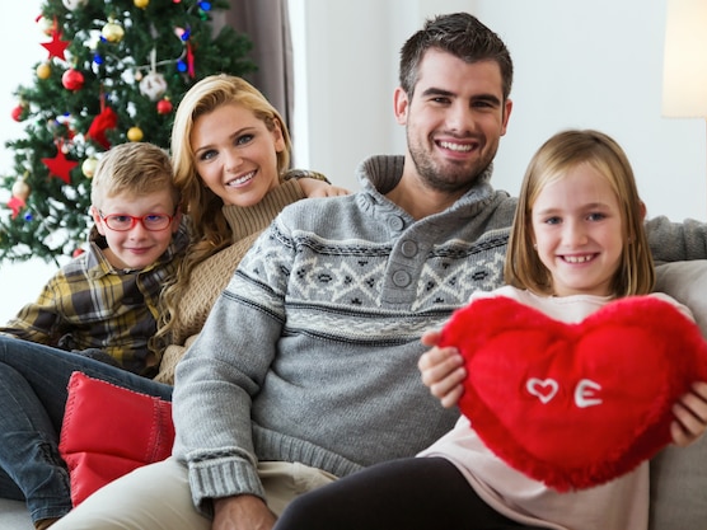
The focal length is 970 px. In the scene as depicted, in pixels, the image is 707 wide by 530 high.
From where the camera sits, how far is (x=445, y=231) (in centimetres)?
189

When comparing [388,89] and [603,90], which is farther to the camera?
[388,89]

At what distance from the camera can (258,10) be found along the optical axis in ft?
13.9

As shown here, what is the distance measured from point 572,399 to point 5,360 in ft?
4.60

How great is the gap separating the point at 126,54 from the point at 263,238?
5.53 feet

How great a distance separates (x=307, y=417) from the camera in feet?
5.93

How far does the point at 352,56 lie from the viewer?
4.96m

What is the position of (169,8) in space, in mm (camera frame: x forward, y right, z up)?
(3393, -645, 902)

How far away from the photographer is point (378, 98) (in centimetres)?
508

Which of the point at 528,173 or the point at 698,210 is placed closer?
the point at 528,173

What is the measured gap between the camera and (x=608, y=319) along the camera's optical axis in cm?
135

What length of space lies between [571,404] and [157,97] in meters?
2.39

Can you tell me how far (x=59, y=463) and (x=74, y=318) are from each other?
49cm

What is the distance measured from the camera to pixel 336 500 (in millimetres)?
1417

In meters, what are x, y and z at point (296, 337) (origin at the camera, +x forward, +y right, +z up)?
(1.89, -0.11, -0.14)

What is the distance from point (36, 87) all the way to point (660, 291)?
2.52m

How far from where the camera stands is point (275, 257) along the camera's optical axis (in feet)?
6.41

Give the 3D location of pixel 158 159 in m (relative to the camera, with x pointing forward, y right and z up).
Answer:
(2.52, -0.51, 0.28)

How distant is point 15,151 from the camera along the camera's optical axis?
139 inches

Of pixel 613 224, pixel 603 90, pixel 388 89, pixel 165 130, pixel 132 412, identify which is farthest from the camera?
pixel 388 89

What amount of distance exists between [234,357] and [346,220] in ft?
1.17

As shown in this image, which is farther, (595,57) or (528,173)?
(595,57)

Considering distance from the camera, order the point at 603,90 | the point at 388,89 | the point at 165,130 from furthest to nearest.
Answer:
1. the point at 388,89
2. the point at 603,90
3. the point at 165,130
